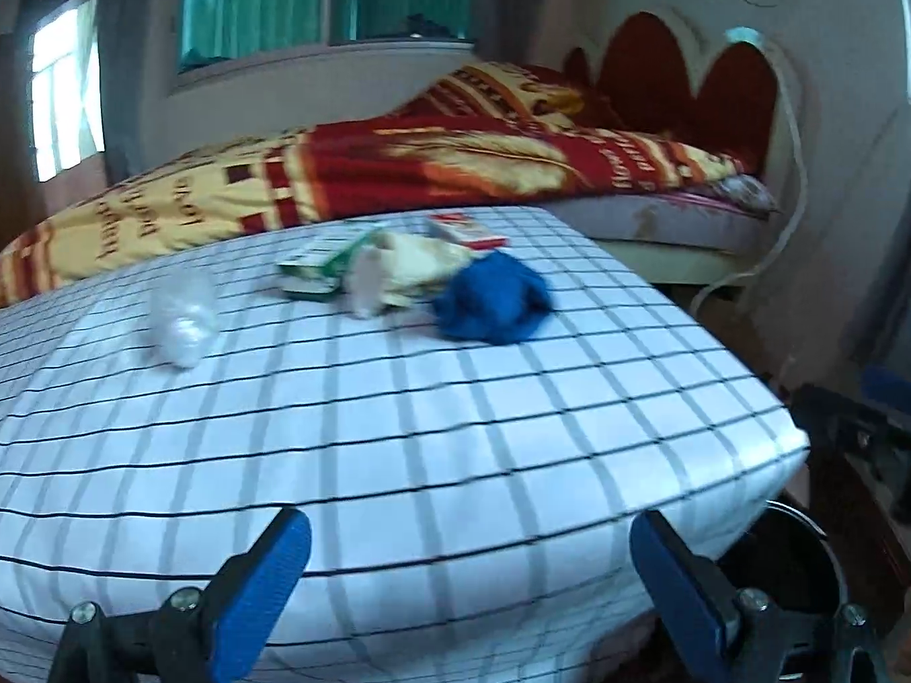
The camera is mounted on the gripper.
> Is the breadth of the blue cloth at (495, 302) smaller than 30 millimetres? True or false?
False.
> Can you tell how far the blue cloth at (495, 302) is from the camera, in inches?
10.7 inches.
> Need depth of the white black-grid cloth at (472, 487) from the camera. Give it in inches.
7.8 inches.
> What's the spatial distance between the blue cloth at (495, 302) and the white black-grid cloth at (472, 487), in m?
0.131 metres.
